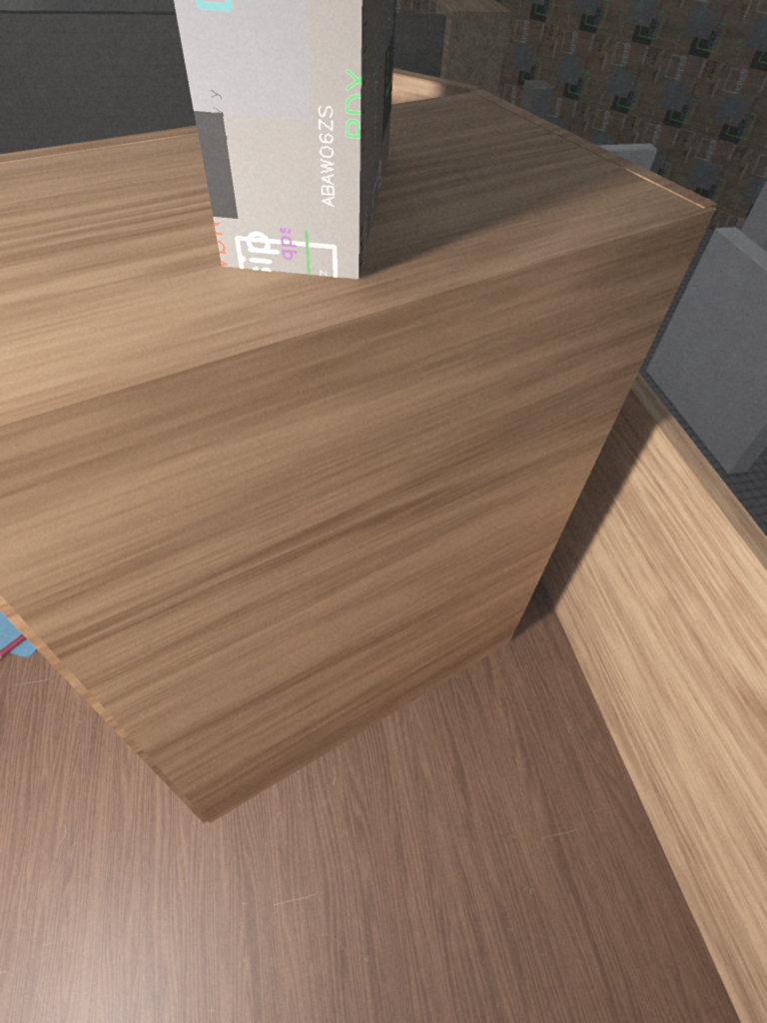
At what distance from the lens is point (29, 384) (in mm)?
204

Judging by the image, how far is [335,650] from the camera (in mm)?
463

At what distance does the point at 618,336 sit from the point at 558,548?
0.418 metres

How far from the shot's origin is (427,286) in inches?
10.13

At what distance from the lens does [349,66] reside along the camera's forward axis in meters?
0.197

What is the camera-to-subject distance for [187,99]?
3.034ft

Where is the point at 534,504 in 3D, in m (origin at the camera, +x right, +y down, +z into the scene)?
(0.125, -0.006, 0.474)

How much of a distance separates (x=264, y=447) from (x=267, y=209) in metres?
0.099

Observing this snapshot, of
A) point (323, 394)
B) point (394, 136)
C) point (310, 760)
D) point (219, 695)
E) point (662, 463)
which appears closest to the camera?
point (323, 394)

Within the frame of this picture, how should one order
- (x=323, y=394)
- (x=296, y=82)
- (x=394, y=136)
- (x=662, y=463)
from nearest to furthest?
(x=296, y=82) → (x=323, y=394) → (x=394, y=136) → (x=662, y=463)

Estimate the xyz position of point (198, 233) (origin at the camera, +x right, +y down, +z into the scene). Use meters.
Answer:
(-0.090, -0.135, 0.278)

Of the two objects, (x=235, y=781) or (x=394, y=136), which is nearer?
(x=394, y=136)

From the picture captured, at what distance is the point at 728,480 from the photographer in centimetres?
196.5

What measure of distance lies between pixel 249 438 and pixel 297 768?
1.605ft

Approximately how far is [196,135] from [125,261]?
15.5 centimetres

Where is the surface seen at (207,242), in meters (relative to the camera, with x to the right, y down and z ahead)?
(-0.084, -0.128, 0.273)

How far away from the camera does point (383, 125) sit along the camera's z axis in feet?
0.990

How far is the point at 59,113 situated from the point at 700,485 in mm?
1069

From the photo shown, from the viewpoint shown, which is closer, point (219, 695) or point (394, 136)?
point (394, 136)

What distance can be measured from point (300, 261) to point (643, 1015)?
2.224 ft

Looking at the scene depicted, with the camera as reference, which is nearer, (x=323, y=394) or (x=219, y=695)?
(x=323, y=394)

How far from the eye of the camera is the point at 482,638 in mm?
665

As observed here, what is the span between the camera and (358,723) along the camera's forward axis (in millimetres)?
633
